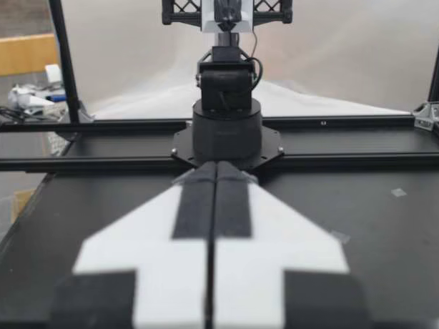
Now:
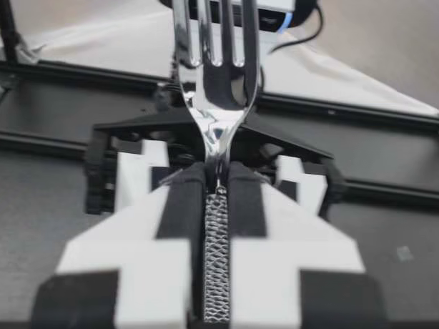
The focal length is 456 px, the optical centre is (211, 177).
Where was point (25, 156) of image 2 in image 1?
[92, 171]
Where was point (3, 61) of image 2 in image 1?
[68, 123]
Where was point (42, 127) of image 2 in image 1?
[102, 155]
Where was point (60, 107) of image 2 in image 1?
[114, 144]
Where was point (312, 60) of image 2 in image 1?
[303, 99]
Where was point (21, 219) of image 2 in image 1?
[95, 202]
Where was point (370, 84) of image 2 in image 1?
[352, 106]
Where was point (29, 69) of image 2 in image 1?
[87, 127]
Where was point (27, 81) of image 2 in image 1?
[87, 134]
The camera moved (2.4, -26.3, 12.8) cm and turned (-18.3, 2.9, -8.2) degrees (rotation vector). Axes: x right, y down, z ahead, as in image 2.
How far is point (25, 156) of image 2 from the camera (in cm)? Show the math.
Match in image 1: (92, 171)
Lens distortion: small
Corrected for the turn = (92, 171) rotated by (18.3, -2.9, 8.2) degrees = (72, -2)
Parallax in y = -2 - 156 = -158 px
Pixels from centre = -2 - 177 = -179 px
Depth = (focal length * move down - pixels from centre * move ahead) / parallax = (456 * (-26.3) - (-179) * 12.8) / (-158) = (-11992.8 - (-2291.2)) / (-158) = -9701.6 / (-158) = 61.4 cm
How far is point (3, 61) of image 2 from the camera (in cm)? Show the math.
Match in image 1: (68, 123)
Lens distortion: small
Corrected for the turn = (68, 123) rotated by (18.3, -2.9, 8.2) degrees = (47, -64)
Parallax in y = -64 - 61 = -125 px
Pixels from centre = -64 - 177 = -241 px
Depth = (focal length * move down - pixels from centre * move ahead) / parallax = (456 * (-26.3) - (-241) * 12.8) / (-125) = (-11992.8 - (-3084.8)) / (-125) = -8908 / (-125) = 71.3 cm
